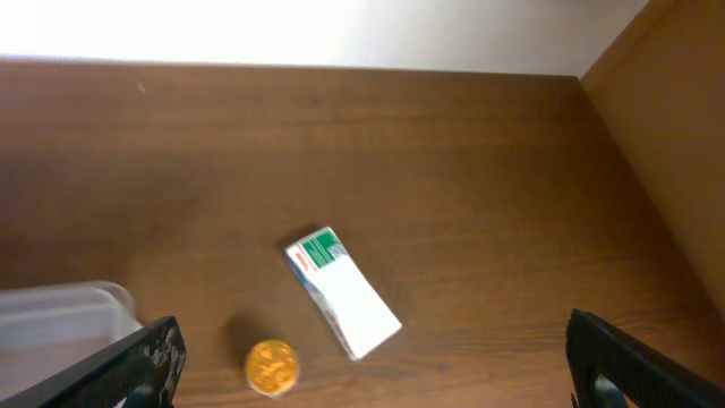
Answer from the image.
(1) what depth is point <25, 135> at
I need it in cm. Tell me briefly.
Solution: Roughly 40.3 cm.
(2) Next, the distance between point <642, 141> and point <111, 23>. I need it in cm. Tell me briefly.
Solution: ~74.3 cm
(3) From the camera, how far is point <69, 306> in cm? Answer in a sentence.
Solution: Its depth is about 24.5 cm.
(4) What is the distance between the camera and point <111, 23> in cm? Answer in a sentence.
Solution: The camera is 42.9 cm from point <111, 23>.
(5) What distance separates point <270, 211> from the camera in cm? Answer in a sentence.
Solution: It's roughly 41.0 cm from the lens.
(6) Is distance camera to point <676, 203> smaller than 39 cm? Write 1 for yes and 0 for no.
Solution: 0
